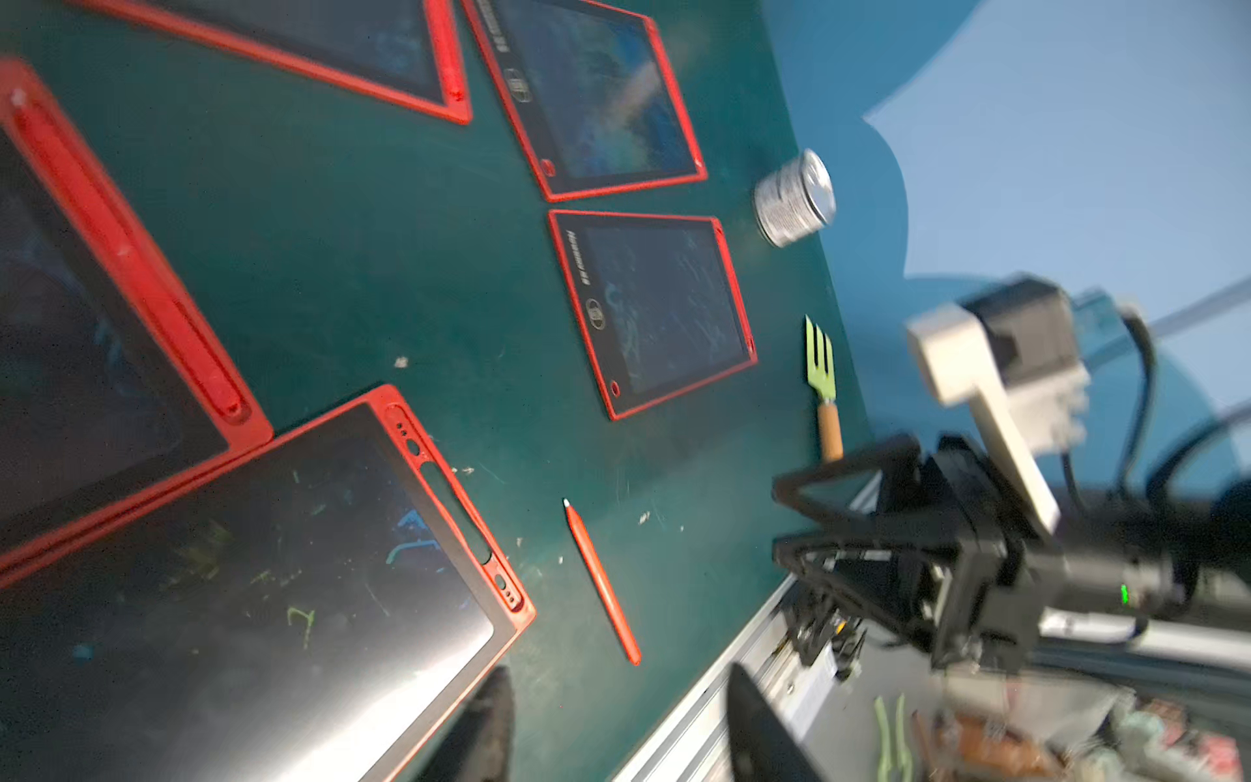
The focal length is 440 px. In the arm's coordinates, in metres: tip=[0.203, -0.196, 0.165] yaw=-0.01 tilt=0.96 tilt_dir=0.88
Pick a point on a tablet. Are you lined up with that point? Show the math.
Tablet: pixel (649, 272)
Going straight down, the gripper lands at: (402, 596)
Gap right in the image ≈ 0.164 m
Gap up in the image ≈ 0.218 m
Image right, in the arm's axes = (cos(yaw), sin(yaw)) = (cos(-0.01), sin(-0.01)) = (1.000, -0.010)
Image up, in the arm's axes = (-sin(yaw), cos(yaw)) = (0.010, 1.000)
Move = gap right * image right + gap up * image up = 0.164 * (1.000, -0.010) + 0.218 * (0.010, 1.000) = (0.166, 0.216) m
New position = tip + move = (0.203, -0.196) + (0.166, 0.216) = (0.369, 0.020) m
Distance to move = sqrt(0.166^2 + 0.216^2) = 0.272 m
Lined up (within 0.02 m)? 0.272 >= 0.02, so no
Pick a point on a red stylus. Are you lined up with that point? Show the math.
Red stylus: pixel (571, 514)
Going straight down, the gripper lands at: (402, 596)
Gap right in the image ≈ 0.095 m
Gap up in the image ≈ 0.037 m
Image right, in the arm's axes = (cos(yaw), sin(yaw)) = (cos(-0.01), sin(-0.01)) = (1.000, -0.010)
Image up, in the arm's axes = (-sin(yaw), cos(yaw)) = (0.010, 1.000)
Move = gap right * image right + gap up * image up = 0.095 * (1.000, -0.010) + 0.037 * (0.010, 1.000) = (0.095, 0.036) m
New position = tip + move = (0.203, -0.196) + (0.095, 0.036) = (0.298, -0.160) m
Distance to move = sqrt(0.095^2 + 0.036^2) = 0.102 m
Lined up (within 0.02 m)? 0.102 >= 0.02, so no
